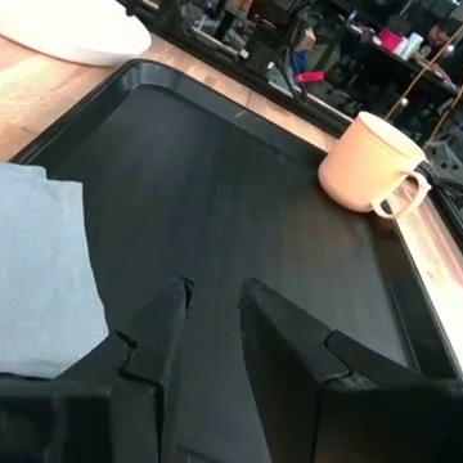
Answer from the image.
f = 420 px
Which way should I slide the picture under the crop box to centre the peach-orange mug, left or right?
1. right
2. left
2
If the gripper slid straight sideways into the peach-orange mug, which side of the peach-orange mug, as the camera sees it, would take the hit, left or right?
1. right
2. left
2
